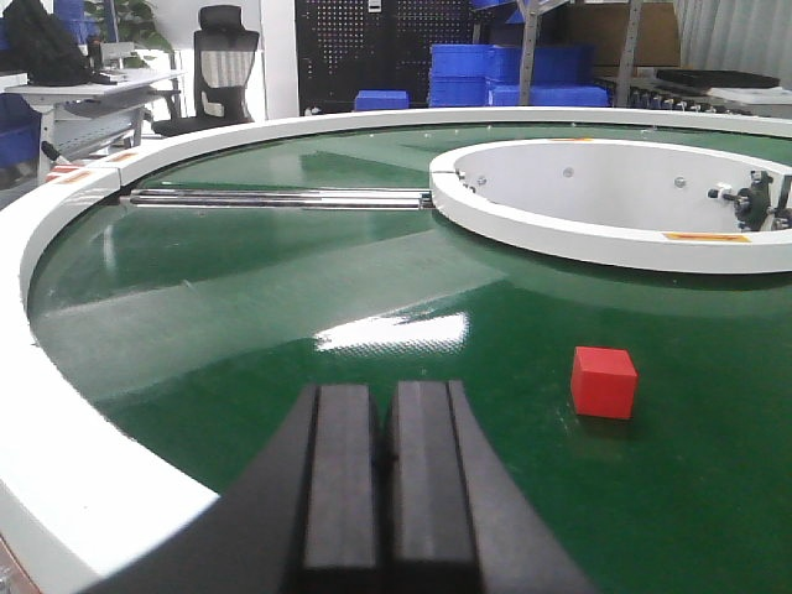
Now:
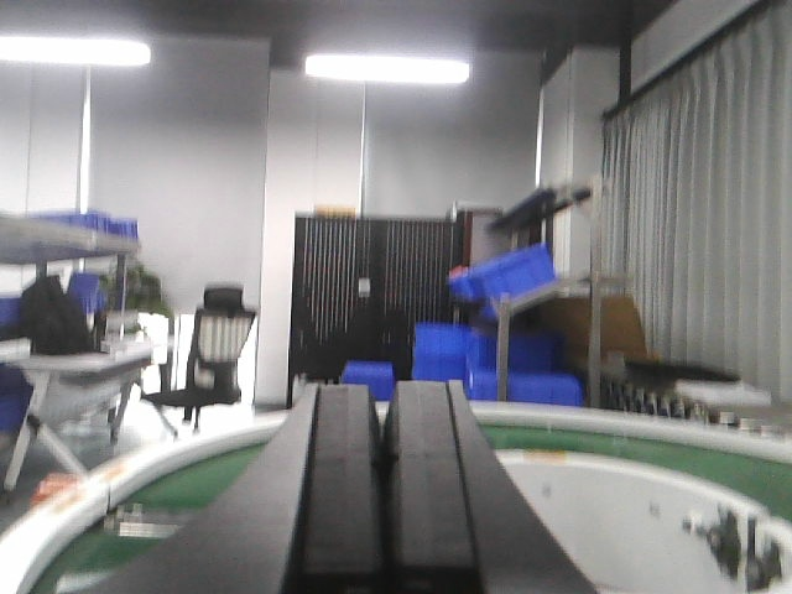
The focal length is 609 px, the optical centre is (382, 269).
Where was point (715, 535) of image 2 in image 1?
[744, 197]
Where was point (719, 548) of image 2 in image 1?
[746, 208]
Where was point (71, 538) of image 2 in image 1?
[86, 206]
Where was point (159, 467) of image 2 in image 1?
[169, 154]
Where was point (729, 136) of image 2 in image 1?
out of view
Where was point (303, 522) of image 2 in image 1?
on the gripper
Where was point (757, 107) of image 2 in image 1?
out of view
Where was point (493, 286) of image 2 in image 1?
out of view
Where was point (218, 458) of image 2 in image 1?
[230, 151]
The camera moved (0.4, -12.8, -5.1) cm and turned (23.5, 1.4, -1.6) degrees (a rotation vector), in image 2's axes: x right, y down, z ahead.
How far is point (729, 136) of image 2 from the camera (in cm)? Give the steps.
Same point in image 1: out of view, so can't triangulate
Depth ≈ 315.1 cm
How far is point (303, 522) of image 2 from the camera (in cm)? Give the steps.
Same point in image 1: it moves with the camera, so can't triangulate
Depth ≈ 8.1 cm
